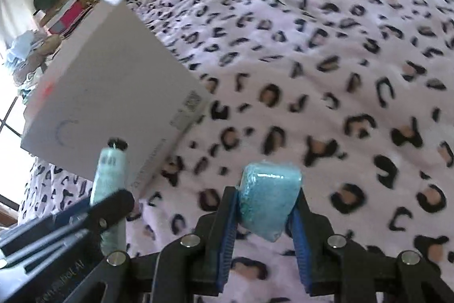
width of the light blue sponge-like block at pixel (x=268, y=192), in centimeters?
2.5 cm

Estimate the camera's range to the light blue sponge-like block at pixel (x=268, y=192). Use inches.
4.1 in

